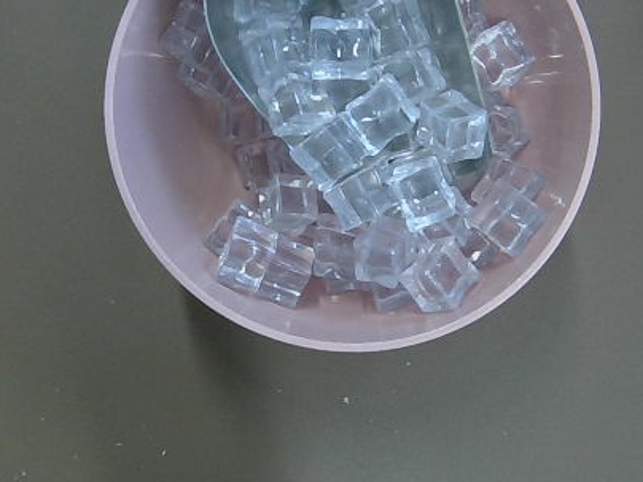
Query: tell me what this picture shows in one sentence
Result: a pink bowl of clear ice-like cubes sits on a grayish surface, with a see-through gray-green scoop-like tool holding some of the cubes.
Query: From this vantage point, how far off is the point at <451, 388>? Answer in a sentence.
Result: The z-distance from the camera to the point at <451, 388> is 38.4 cm.
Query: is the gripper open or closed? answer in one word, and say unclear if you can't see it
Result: unclear
Query: How far off is the point at <597, 428> from whoever took this picture? Answer in a sentence.
Result: The z-distance from the camera to the point at <597, 428> is 38.1 cm.
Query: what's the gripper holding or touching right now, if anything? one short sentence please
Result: the gripper isn't in view, so i can't tell what it's holding, though a scoop-like tool comes in from the top edge.
Query: Camera distance of the pink ice bowl at <148, 101>? Answer in a sentence.
Result: In camera coordinates, the pink ice bowl at <148, 101> has a depth of 32.7 cm.
